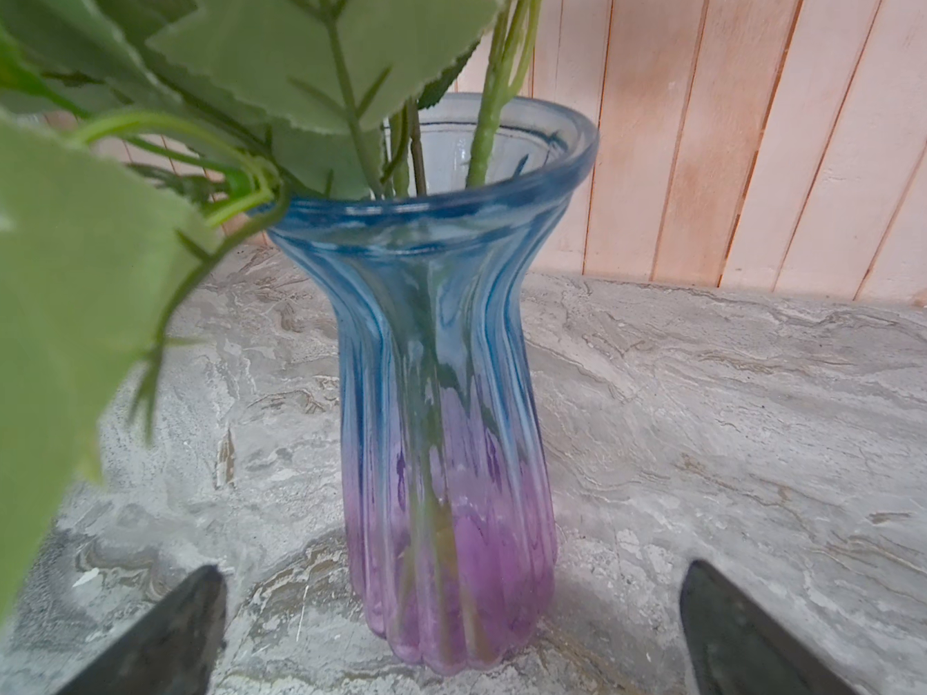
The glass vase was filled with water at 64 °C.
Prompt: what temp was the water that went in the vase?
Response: The water was at 64 °C.

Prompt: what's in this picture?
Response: A ribbed blue-to-purple glass vase holding green leafy stems stands on a grey marbled surface in front of pale pinkish panelling, with two dark gripper tips at the bottom edge.

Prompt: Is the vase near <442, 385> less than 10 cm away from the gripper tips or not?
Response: Yes.

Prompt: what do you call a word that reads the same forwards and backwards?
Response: It's called a palindrome.

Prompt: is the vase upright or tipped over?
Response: upright

